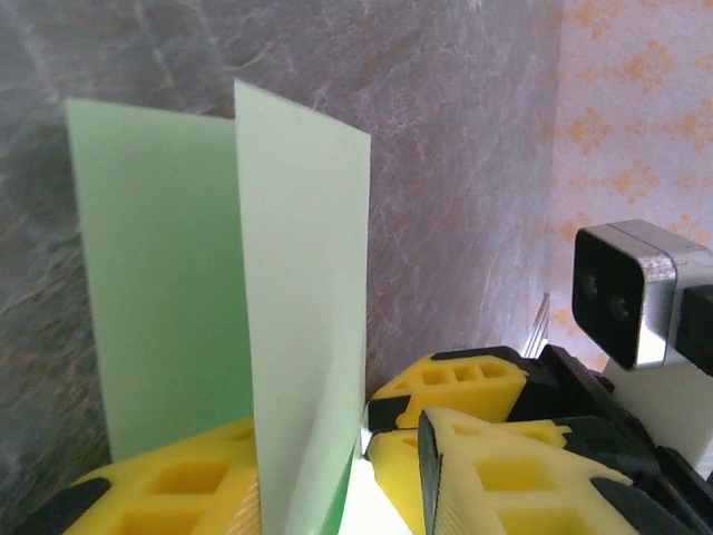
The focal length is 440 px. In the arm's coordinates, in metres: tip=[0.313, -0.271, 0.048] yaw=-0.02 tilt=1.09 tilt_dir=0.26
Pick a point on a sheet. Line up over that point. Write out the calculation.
Sheet: pixel (167, 256)
Where the gripper would land: (322, 420)
Error right in the picture: about -0.018 m
Error up in the picture: about 0.038 m
Picture right, in the arm's axes = (cos(yaw), sin(yaw)) = (cos(-0.02), sin(-0.02)) = (1.000, -0.020)
Picture up, in the arm's axes = (-sin(yaw), cos(yaw)) = (0.020, 1.000)
Move = error right * picture right + error up * picture up = -0.018 * (1.000, -0.020) + 0.038 * (0.020, 1.000) = (-0.017, 0.038) m
New position = tip + move = (0.313, -0.271) + (-0.017, 0.038) = (0.296, -0.233) m
Length of the move = sqrt((-0.017)^2 + 0.038^2) = 0.042 m
Lined up before the move (within 0.02 m)? 0.042 >= 0.02, so no
